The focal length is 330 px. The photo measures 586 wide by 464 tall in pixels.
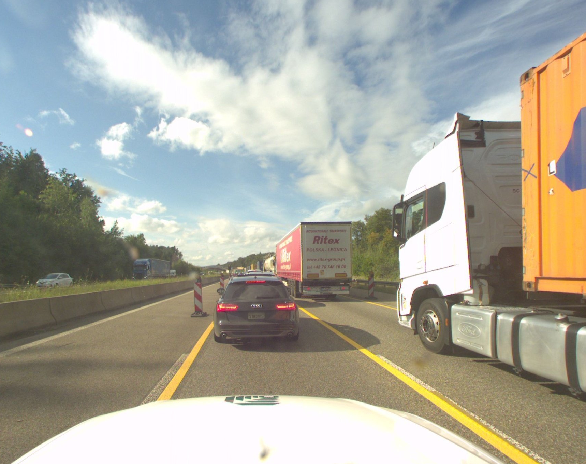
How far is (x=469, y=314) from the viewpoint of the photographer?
17.2 ft

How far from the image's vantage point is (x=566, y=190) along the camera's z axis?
4006 millimetres

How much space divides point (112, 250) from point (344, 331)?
7264 cm

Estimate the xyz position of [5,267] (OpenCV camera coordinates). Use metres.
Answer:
(-33.41, 3.91, 33.86)

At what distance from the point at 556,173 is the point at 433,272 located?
2.63 metres

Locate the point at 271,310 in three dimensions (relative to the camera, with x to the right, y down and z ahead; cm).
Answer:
(-46, 155, 640)

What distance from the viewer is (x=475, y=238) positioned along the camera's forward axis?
578 cm

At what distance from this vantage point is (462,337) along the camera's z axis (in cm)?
535

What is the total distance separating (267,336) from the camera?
6.54 metres

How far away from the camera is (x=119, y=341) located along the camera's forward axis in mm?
6689

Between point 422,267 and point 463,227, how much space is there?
4.46 feet

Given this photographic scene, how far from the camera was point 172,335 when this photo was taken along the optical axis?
24.9 feet

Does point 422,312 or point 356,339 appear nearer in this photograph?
point 422,312

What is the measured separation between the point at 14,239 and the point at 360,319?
4364cm

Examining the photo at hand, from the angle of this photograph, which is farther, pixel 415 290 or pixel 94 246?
pixel 94 246

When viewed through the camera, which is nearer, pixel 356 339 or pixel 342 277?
pixel 356 339

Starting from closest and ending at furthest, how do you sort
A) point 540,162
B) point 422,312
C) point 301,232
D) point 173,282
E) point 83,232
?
point 540,162
point 422,312
point 301,232
point 173,282
point 83,232

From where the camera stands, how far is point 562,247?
3966 millimetres

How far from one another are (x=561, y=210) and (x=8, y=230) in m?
47.6

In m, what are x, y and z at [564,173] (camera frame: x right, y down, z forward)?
(2.82, -0.57, 4.05)

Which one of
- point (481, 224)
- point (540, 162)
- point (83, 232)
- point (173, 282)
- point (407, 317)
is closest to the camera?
point (540, 162)

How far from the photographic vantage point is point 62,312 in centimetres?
964

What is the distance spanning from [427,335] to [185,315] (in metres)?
8.11
